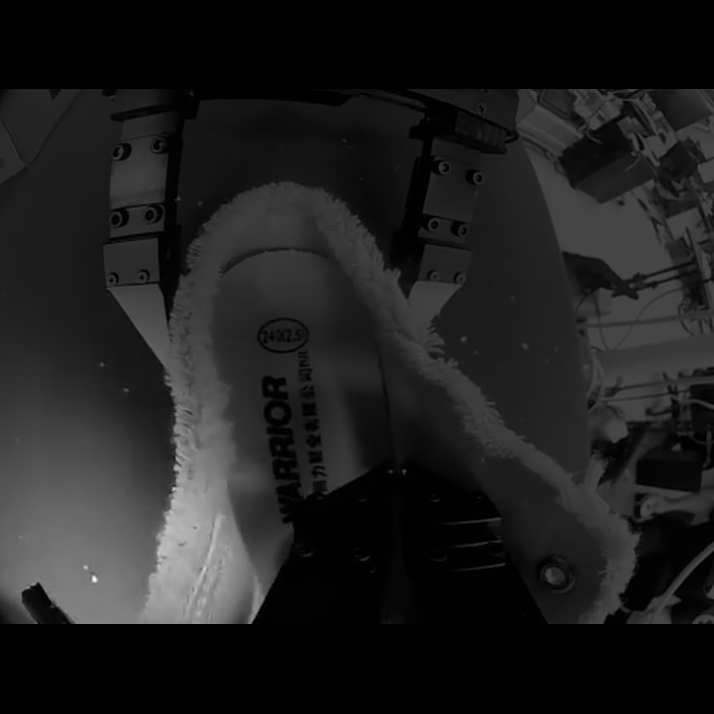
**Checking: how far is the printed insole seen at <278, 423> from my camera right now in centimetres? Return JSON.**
{"estimate_cm": 9.9}

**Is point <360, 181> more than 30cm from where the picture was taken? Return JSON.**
{"estimate": false}

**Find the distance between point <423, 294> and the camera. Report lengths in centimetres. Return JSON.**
{"estimate_cm": 10.4}

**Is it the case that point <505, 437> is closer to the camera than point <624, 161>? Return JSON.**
{"estimate": true}

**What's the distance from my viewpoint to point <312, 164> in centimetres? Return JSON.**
{"estimate_cm": 13.9}

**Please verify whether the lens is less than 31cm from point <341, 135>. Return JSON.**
{"estimate": true}

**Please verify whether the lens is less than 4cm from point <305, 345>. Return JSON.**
{"estimate": false}

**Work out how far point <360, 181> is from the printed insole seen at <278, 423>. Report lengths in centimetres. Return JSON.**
{"estimate_cm": 12.6}

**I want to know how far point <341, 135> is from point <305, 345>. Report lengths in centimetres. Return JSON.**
{"estimate_cm": 13.2}

